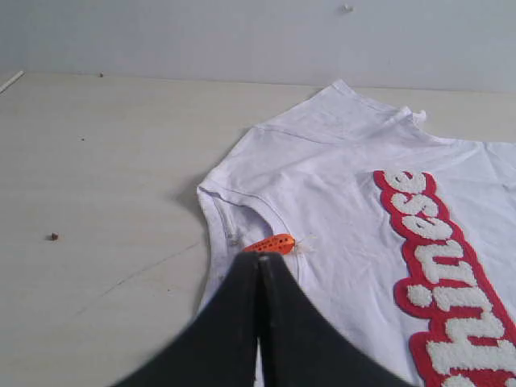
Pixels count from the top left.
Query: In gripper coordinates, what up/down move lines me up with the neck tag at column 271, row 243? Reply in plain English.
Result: Go 104 mm down.
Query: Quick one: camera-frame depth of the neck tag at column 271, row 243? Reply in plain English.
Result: Looks like 344 mm.
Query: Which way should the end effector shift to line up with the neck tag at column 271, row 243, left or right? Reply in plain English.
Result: Easy: right.
